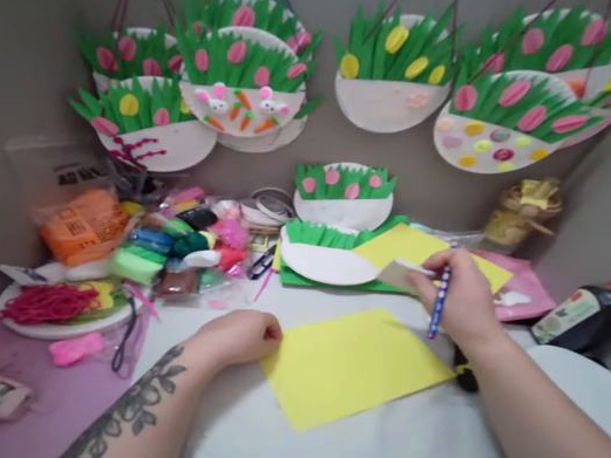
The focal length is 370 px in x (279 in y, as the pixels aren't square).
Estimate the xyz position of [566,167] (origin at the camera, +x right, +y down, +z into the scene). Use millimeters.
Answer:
(426, -131, 637)

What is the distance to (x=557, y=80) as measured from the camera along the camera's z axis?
0.502m

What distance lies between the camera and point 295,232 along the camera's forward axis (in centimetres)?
62.0

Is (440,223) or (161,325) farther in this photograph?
(440,223)

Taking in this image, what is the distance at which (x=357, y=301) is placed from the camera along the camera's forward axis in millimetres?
554

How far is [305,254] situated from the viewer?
568 mm

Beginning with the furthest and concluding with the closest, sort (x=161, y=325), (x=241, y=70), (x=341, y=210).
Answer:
1. (x=341, y=210)
2. (x=241, y=70)
3. (x=161, y=325)

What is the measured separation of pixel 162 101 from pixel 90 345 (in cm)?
44.0

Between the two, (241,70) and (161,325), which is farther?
(241,70)

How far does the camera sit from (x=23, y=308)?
37.5 centimetres

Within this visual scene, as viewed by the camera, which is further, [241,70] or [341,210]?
[341,210]

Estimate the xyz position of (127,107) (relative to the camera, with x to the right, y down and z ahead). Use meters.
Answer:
(-0.247, -0.222, 0.517)

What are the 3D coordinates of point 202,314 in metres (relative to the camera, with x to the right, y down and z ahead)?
(-0.138, 0.154, 0.478)

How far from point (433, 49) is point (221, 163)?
387 millimetres

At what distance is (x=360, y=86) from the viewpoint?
498 millimetres

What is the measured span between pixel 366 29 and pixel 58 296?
21.18 inches

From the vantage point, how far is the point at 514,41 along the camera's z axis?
1.634 feet

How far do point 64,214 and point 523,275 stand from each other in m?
0.731

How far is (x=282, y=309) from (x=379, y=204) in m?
0.295

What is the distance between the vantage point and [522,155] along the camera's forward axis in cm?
55.9

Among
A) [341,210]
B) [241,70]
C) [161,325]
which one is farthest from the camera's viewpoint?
[341,210]

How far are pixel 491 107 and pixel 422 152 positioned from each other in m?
0.150

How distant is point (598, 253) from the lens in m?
0.570
